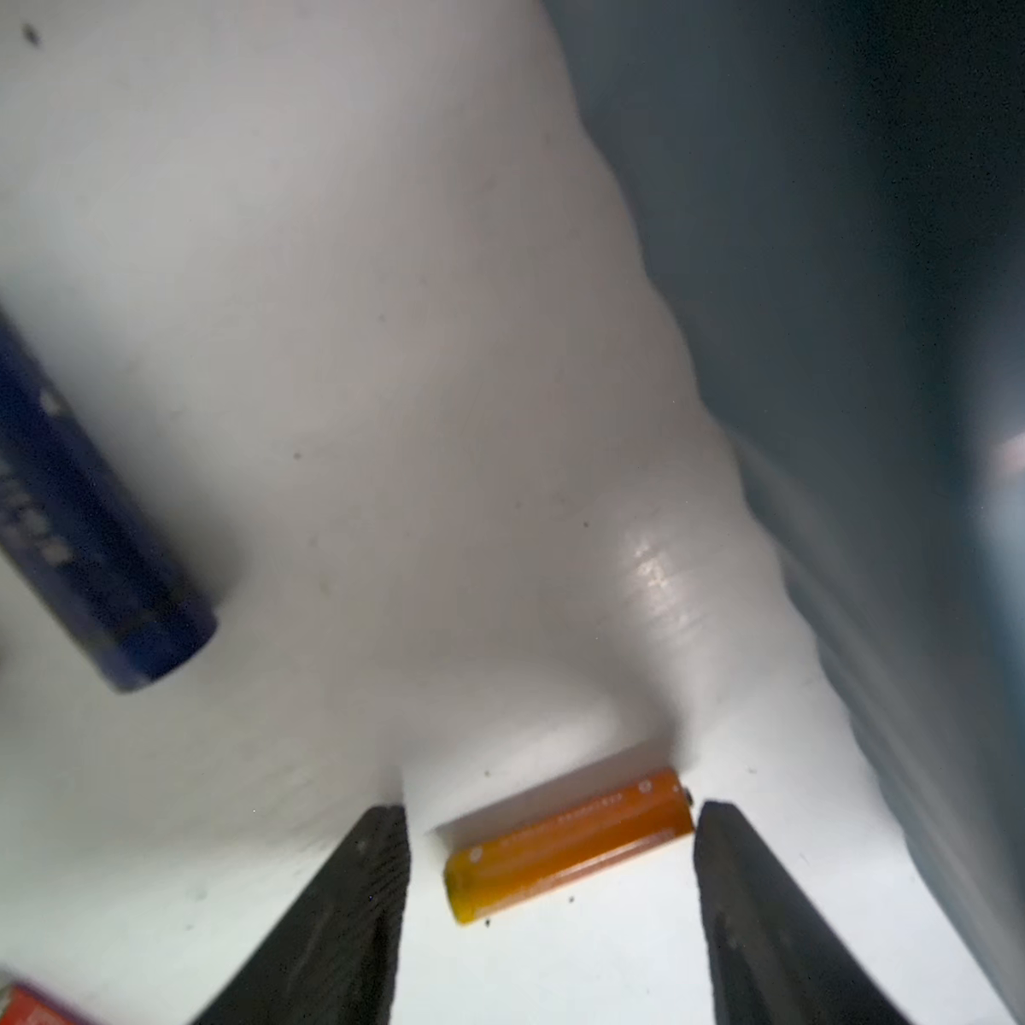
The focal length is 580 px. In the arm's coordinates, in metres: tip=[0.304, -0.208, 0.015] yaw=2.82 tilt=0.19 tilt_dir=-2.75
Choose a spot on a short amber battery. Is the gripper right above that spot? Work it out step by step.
Short amber battery: at (568, 834)
Where the gripper would land: (554, 797)
Error right in the image ≈ 0.002 m
Error up in the image ≈ -0.005 m
Image right, in the arm's axes = (cos(yaw), sin(yaw)) = (cos(2.82), sin(2.82)) = (-0.949, 0.316)
Image up, in the arm's axes = (-sin(yaw), cos(yaw)) = (-0.316, -0.949)
Move = error right × image right + error up × image up = 0.002 × (-0.949, 0.316) + (-0.005) × (-0.316, -0.949) = (0.000, 0.005) m
Goal = tip + move = (0.304, -0.208) + (0.000, 0.005) = (0.304, -0.203) m
Length of the move = √(0.000² + 0.005²) = 0.005 m
Lined up (within 0.02 m)? 0.005 < 0.02, so yes
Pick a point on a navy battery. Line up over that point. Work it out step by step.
Navy battery: at (14, 471)
Where the gripper would land: (554, 797)
Error right in the image ≈ -0.059 m
Error up in the image ≈ 0.063 m
Image right, in the arm's axes = (cos(yaw), sin(yaw)) = (cos(2.82), sin(2.82)) = (-0.949, 0.316)
Image up, in the arm's axes = (-sin(yaw), cos(yaw)) = (-0.316, -0.949)
Move = error right × image right + error up × image up = -0.059 × (-0.949, 0.316) + 0.063 × (-0.316, -0.949) = (0.036, -0.078) m
Goal = tip + move = (0.304, -0.208) + (0.036, -0.078) = (0.340, -0.286) m
Length of the move = √(0.036² + (-0.078)²) = 0.086 m
Lined up before moving (within 0.02 m)? 0.086 ≥ 0.02, so no
